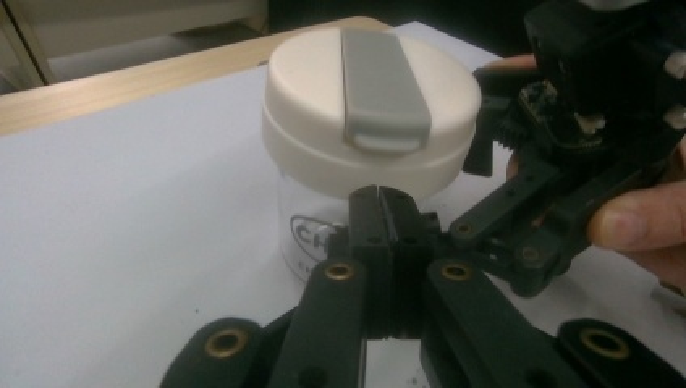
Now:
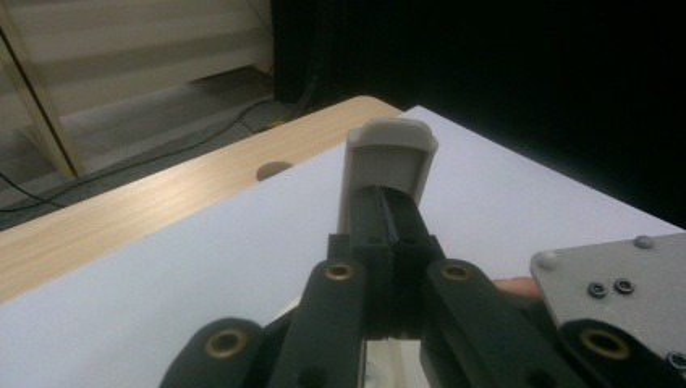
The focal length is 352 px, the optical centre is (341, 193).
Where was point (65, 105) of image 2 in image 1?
[52, 47]
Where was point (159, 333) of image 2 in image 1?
[170, 162]
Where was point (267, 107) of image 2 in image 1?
hidden
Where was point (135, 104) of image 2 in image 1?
[124, 57]
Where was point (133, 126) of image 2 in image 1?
hidden
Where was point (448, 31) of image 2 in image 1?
out of view
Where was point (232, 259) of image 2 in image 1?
[236, 116]
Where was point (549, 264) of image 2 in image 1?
moved
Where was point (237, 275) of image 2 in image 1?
[241, 128]
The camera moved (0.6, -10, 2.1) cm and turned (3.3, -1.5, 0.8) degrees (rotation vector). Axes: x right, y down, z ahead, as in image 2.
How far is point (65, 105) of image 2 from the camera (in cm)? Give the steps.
Match in image 1: (52, 47)
Lens distortion: small
With the camera's turn undone = (52, 47) rotated by (-3.3, 1.5, -0.8) degrees = (71, 77)
Shift in y = 77 - 105 = -28 px
Pixels from centre = 77 - 193 = -116 px
Depth = (focal length * move down - pixels from centre * move ahead) / shift = (352 * (-10) - (-116) * 2.1) / (-28) = (-3520 - (-243.6)) / (-28) = -3276.4 / (-28) = 117.0 cm
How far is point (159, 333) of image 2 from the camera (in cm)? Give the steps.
Match in image 1: (170, 162)
Lens distortion: small
With the camera's turn undone = (170, 162) rotated by (-3.3, 1.5, -0.8) degrees = (182, 185)
Shift in y = 185 - 333 = -148 px
Pixels from centre = 185 - 193 = -8 px
Depth = (focal length * move down - pixels from centre * move ahead) / shift = (352 * (-10) - (-8) * 2.1) / (-148) = (-3520 - (-16.8)) / (-148) = -3503.2 / (-148) = 23.7 cm
